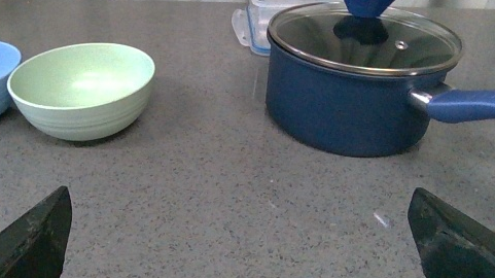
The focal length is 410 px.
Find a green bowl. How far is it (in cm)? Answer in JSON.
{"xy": [76, 91], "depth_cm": 43.7}
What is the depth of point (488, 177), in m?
0.342
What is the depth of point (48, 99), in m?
0.416
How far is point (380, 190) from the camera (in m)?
0.328
